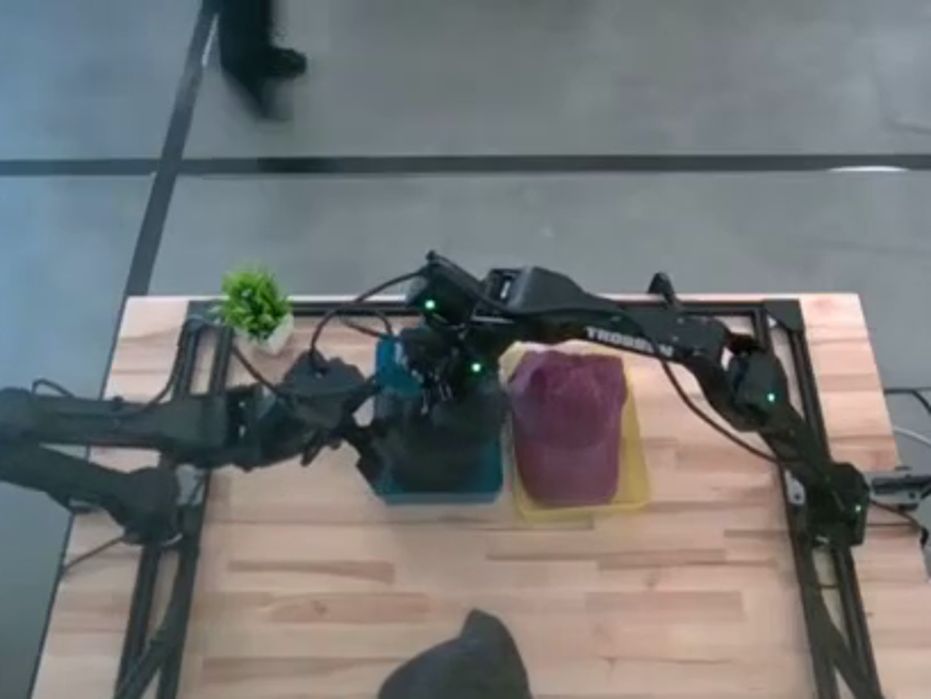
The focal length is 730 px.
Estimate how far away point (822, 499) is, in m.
0.90
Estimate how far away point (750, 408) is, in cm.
74.6
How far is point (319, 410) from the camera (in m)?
0.76
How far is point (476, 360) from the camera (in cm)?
84.4
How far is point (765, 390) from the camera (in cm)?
75.4
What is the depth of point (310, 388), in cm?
76.2
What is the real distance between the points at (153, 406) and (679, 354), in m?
0.54
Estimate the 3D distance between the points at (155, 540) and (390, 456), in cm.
35.5
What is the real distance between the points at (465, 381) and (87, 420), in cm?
40.2
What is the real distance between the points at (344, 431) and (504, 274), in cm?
26.6
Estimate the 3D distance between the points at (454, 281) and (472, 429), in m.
0.17
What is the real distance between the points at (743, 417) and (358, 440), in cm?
43.8
